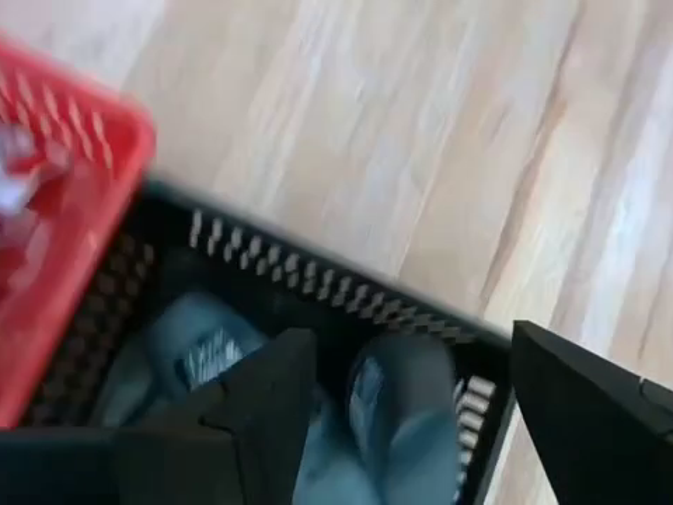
Query: Shift needed to aim at the red tray at (77, 140), excluding any forward motion?
Result: left by 11.0 cm / up by 4.0 cm
Query: Please estimate how far the red tray at (77, 140) lies ahead of the gripper tips along its pointing axis.
Result: 6.1 cm
